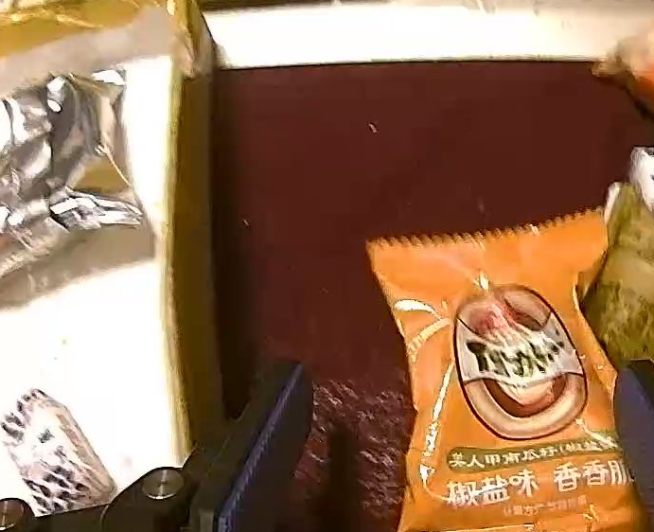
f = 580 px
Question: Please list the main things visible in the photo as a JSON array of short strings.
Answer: ["orange snack packet", "shiny silver wrapper", "white packet with dark spots", "open box", "greenish packet", "dark red surface", "gripper fingers"]

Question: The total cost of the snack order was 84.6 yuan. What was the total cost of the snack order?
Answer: The total cost of the snack order was 84.6 yuan.

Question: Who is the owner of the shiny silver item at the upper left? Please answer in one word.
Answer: Unknown

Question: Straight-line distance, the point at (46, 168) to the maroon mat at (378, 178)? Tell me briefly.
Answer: 11.0 centimeters or so.

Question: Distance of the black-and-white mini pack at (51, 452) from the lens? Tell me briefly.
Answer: Roughly 13.9 centimeters.

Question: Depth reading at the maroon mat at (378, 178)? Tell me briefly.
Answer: It's about 18.0 centimeters away.

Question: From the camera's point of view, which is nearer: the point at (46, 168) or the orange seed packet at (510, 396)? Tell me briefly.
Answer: The closer one is the orange seed packet.

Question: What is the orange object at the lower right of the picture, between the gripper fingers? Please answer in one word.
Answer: Packet

